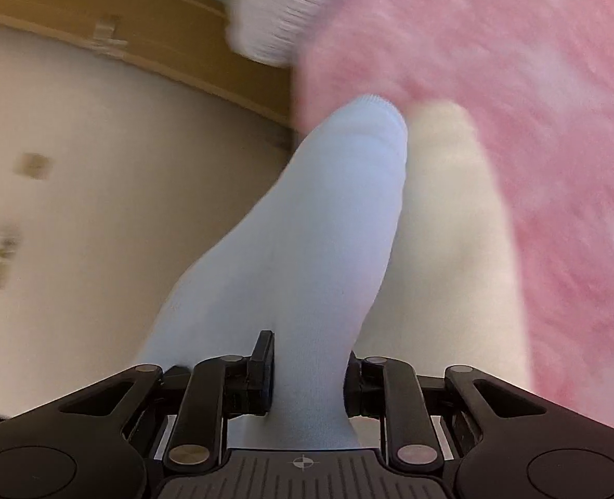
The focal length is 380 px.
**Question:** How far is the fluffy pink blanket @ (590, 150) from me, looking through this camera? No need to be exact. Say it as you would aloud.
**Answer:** One hundred eighty-six millimetres

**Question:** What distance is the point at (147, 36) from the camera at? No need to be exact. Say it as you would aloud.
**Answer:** One thousand three hundred two millimetres

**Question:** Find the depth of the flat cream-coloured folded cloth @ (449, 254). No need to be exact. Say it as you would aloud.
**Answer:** Two hundred seventeen millimetres

